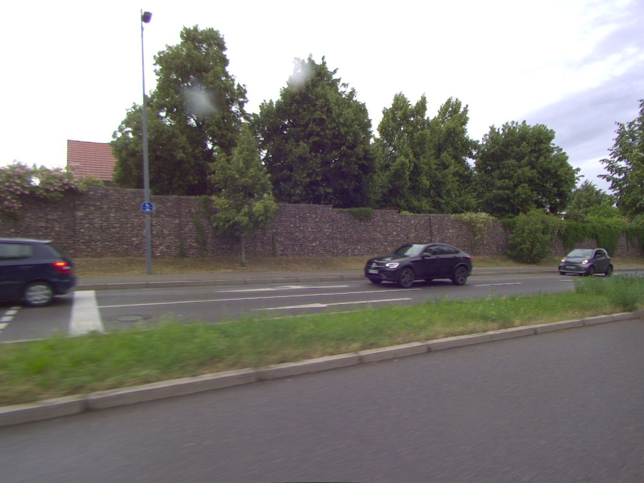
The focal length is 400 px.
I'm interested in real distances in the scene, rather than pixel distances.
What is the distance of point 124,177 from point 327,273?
44.3ft

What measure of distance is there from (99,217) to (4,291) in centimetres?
931

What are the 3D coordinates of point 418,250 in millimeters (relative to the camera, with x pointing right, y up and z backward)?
(4058, -366, -16674)

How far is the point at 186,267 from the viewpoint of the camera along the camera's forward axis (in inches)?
683

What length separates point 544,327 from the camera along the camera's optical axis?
7.14 m

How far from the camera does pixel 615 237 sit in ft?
126

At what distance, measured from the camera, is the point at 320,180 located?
25.1 meters

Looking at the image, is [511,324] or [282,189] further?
[282,189]

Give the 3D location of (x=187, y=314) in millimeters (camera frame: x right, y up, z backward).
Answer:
(-2760, -1431, -8122)

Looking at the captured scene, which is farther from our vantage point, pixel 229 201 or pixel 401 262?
pixel 229 201

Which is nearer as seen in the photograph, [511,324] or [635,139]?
[511,324]

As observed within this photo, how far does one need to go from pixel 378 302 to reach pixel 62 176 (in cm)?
1429

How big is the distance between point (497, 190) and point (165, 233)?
28.2 metres

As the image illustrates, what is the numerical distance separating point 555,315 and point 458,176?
99.8 feet

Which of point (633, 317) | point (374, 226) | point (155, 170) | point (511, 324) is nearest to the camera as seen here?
point (511, 324)

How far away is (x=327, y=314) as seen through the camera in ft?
25.5

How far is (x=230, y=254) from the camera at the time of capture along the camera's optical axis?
19.9m

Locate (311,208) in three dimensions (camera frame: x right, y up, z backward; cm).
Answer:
(-58, 183, -2273)

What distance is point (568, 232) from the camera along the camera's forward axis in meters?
34.8

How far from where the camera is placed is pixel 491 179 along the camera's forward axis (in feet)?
120

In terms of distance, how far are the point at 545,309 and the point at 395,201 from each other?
2250cm

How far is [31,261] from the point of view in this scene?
870cm

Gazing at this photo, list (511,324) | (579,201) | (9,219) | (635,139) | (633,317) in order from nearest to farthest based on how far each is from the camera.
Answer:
(511,324), (633,317), (635,139), (9,219), (579,201)
